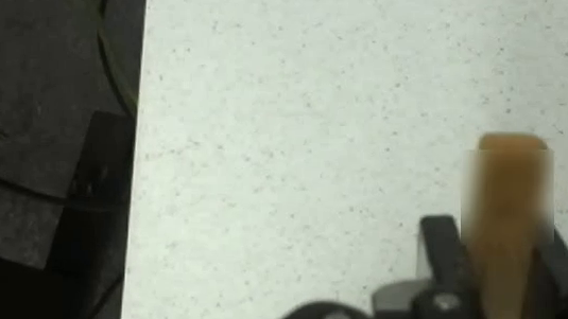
**Question:** how far away is the point at (222, 131) from the camera in this shot
Report lengths in centimeters.
**Answer:** approximately 40.6 centimeters

**Question:** Note to self: check how much farther the point at (120, 265) is from the camera than the point at (168, 102). Report lengths in centimeters.
**Answer:** approximately 75.4 centimeters

**Question:** How far does the camera sit from the point at (130, 28), in centimeters?
**Answer:** approximately 134.4 centimeters

